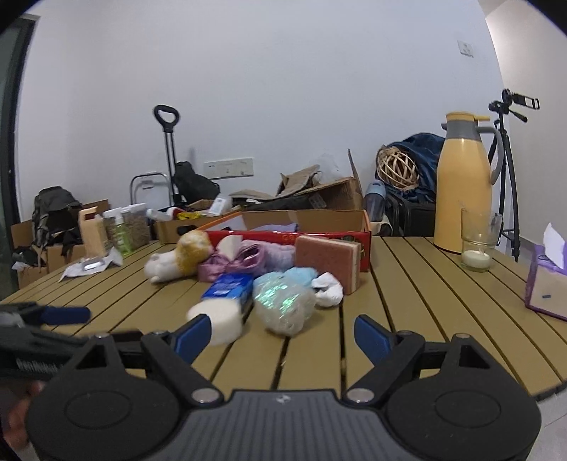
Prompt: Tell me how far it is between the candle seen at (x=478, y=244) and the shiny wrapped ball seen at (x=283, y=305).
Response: 0.376 metres

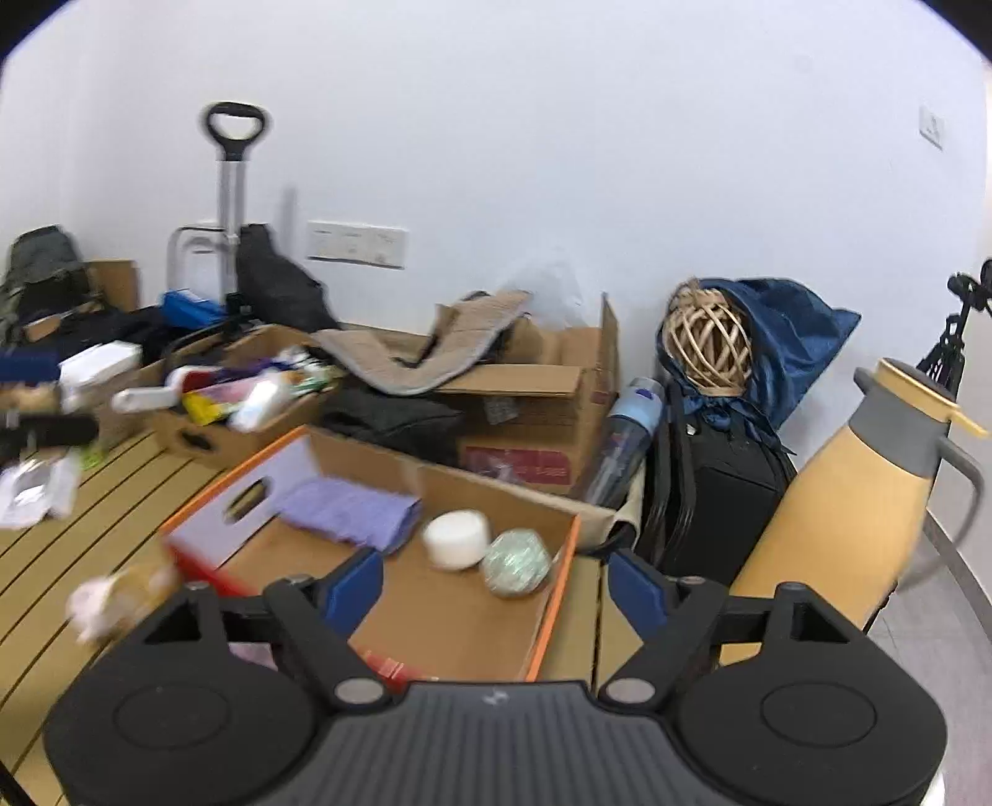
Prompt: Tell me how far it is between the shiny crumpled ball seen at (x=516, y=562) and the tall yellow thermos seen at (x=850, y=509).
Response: 0.283 metres

